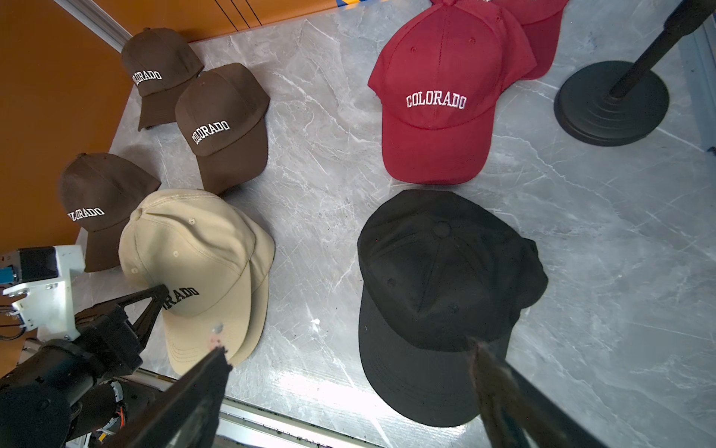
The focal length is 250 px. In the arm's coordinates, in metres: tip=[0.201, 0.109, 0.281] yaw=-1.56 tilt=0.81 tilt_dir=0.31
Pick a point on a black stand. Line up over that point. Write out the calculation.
Black stand: pixel (611, 104)
Spot straight below the gripper: (402, 324)
Offset right in the picture: about 0.271 m
Offset up in the picture: about 0.249 m
Picture right, in the arm's axes = (cos(yaw), sin(yaw)) = (cos(-1.56), sin(-1.56)) = (0.011, -1.000)
Picture up, in the arm's axes = (-sin(yaw), cos(yaw)) = (1.000, 0.011)
Move = offset right * picture right + offset up * picture up = 0.271 * (0.011, -1.000) + 0.249 * (1.000, 0.011) = (0.252, -0.268) m
Target = tip + move = (0.201, 0.109) + (0.252, -0.268) = (0.453, -0.159) m
Distance to move = sqrt(0.252^2 + (-0.268)^2) = 0.368 m
Lined up to begin with (within 0.02 m)? 0.368 >= 0.02, so no
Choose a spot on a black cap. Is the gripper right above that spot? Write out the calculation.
Black cap: pixel (438, 279)
Spot straight below the gripper: (402, 324)
Offset right in the picture: about 0.039 m
Offset up in the picture: about 0.042 m
Picture right, in the arm's axes = (cos(yaw), sin(yaw)) = (cos(-1.56), sin(-1.56)) = (0.011, -1.000)
Picture up, in the arm's axes = (-sin(yaw), cos(yaw)) = (1.000, 0.011)
Move = offset right * picture right + offset up * picture up = 0.039 * (0.011, -1.000) + 0.042 * (1.000, 0.011) = (0.042, -0.039) m
Target = tip + move = (0.201, 0.109) + (0.042, -0.039) = (0.243, 0.070) m
Distance to move = sqrt(0.042^2 + (-0.039)^2) = 0.057 m
Lined up (within 0.02 m)? 0.057 >= 0.02, so no
